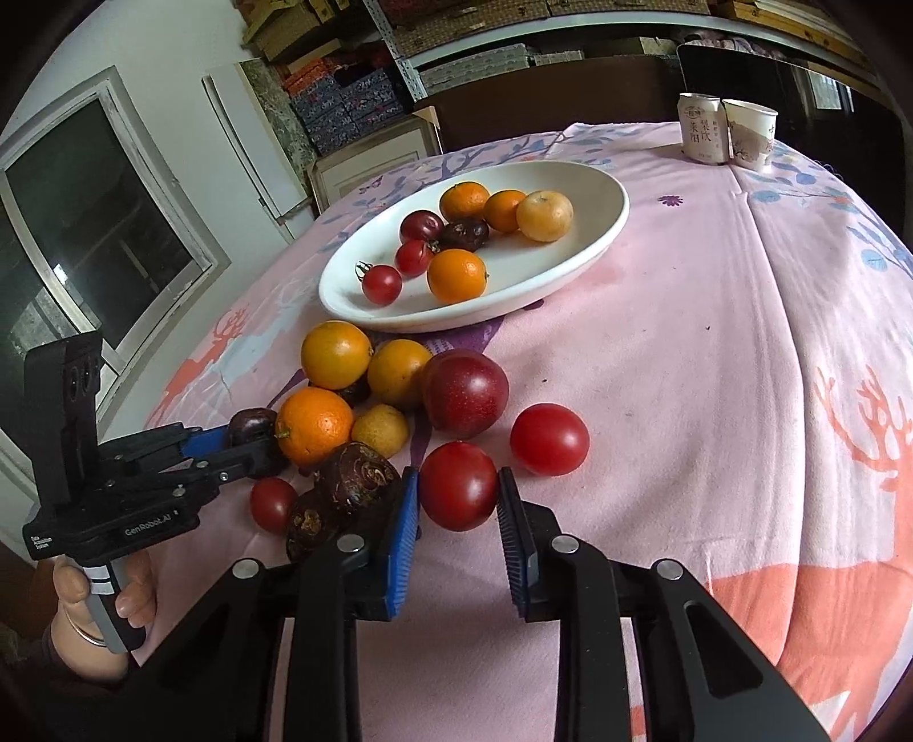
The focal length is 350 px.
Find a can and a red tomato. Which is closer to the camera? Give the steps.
Can: at (702, 137), depth ≈ 25.7 cm
Red tomato: at (549, 439), depth ≈ 12.7 cm
Comparison: 12.7 < 25.7
Closer: red tomato
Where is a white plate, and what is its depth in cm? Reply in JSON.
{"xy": [521, 266], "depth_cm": 23.1}
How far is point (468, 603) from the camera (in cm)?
11.5
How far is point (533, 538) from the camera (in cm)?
8.1
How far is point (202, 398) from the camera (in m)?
0.301
